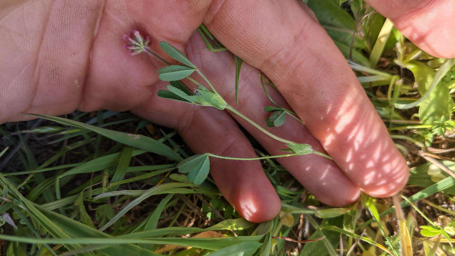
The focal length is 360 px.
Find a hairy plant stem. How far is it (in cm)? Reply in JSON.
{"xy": [271, 135], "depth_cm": 12.8}
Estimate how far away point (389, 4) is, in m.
0.140
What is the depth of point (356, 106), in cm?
15.1
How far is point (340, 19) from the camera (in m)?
0.166
